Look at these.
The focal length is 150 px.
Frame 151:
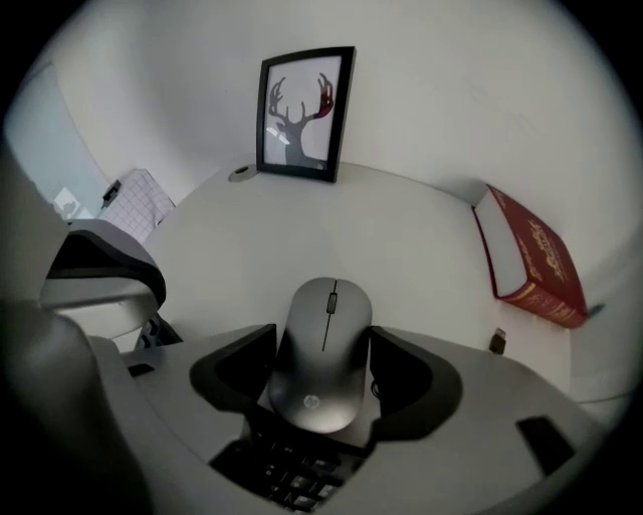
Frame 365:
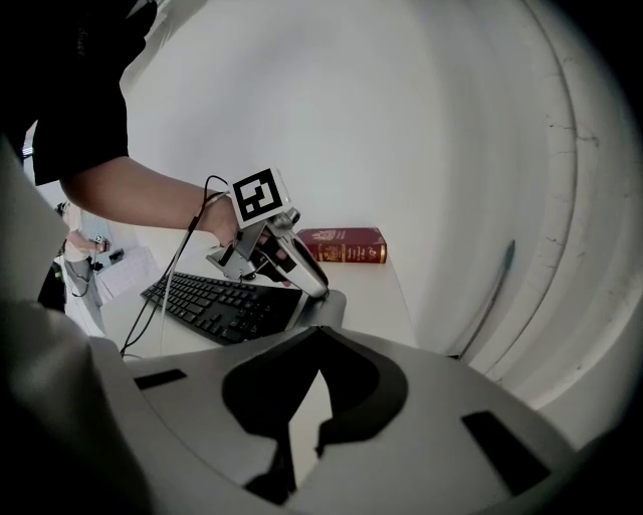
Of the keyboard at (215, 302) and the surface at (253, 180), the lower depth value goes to the surface at (253, 180).
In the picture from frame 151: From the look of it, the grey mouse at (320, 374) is 2.8 inches from the camera.
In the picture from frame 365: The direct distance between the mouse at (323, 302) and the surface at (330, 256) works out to 7.3 inches.
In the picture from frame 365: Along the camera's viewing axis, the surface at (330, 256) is 14.9 inches out.
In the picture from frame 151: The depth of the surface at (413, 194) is 7.9 inches.
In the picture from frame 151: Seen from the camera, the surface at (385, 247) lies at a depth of 5.9 inches.
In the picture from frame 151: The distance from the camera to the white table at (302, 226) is 6.7 inches.
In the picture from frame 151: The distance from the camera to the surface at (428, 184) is 8.6 inches.
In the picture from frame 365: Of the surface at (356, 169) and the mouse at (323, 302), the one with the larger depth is the surface at (356, 169).
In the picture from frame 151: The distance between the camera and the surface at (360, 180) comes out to 8.7 inches.
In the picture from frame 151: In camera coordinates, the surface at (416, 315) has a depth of 4.4 inches.
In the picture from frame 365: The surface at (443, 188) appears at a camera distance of 15.3 inches.
